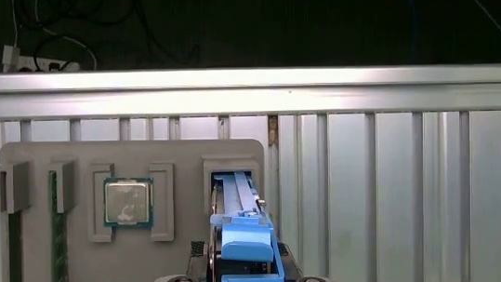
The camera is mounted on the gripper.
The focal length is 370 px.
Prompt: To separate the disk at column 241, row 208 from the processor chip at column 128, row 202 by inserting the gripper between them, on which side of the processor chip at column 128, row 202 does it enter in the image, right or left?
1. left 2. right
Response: 2

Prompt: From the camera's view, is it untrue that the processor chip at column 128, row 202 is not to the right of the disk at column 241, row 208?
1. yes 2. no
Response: 2

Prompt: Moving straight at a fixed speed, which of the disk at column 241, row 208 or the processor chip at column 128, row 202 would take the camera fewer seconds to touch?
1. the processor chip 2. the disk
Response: 2

